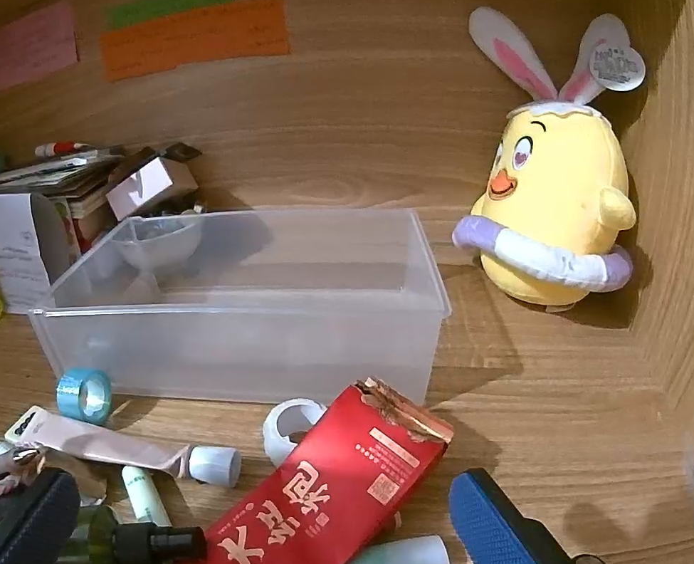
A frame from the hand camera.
The point at (125, 508) — depth (inches)? Answer: 7.5
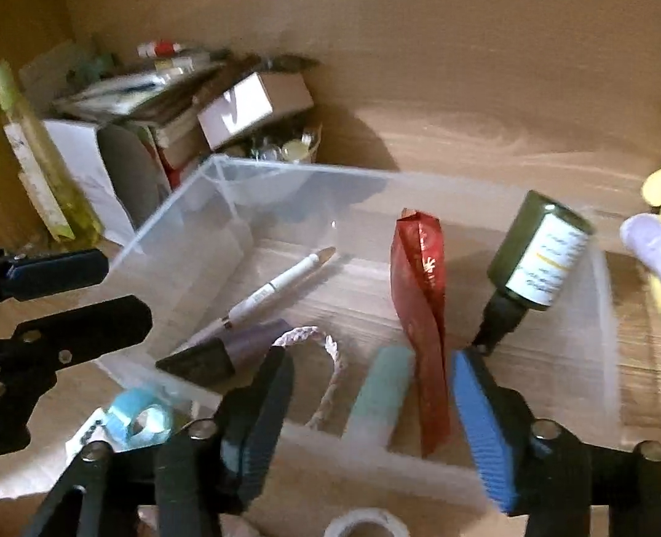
The point at (371, 120) — depth (inches)? Answer: 12.5
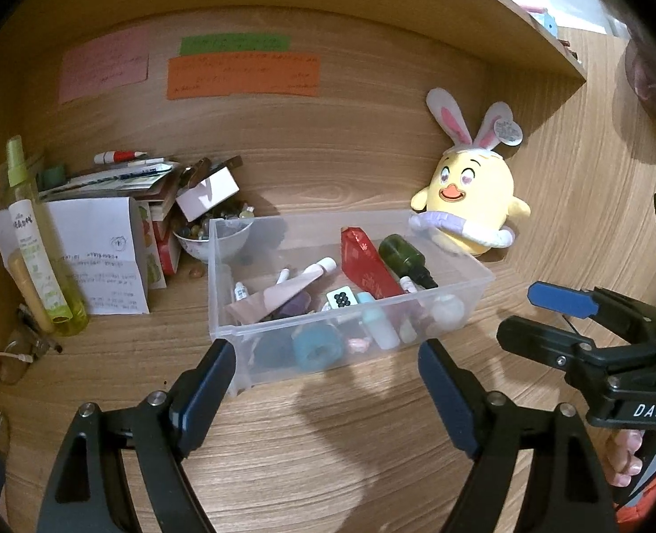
The point at (435, 375) — depth (inches)? Answer: 3.7
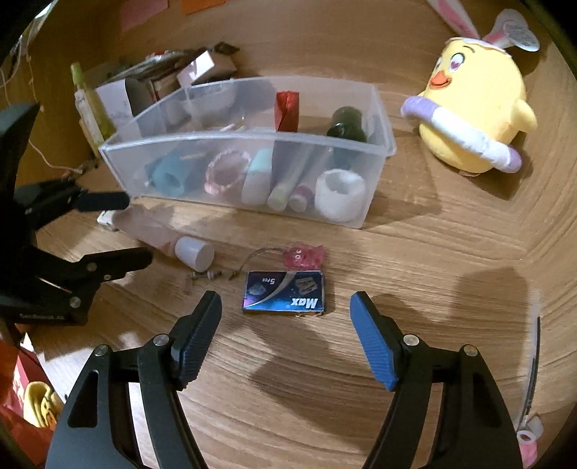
The point at (192, 124) — depth (inches)? Answer: 11.0
